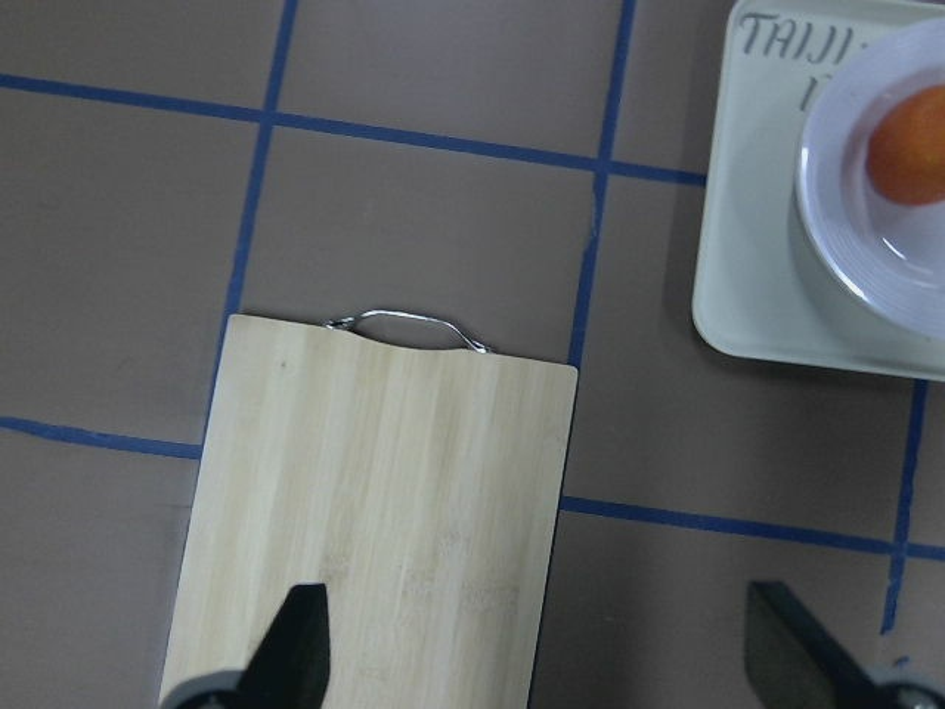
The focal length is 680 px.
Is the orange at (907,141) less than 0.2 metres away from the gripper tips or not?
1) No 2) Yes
1
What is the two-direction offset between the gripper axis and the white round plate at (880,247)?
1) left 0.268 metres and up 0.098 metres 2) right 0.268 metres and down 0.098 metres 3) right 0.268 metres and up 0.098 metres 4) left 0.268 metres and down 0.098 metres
3
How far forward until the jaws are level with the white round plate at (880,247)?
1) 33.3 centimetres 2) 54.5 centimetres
1
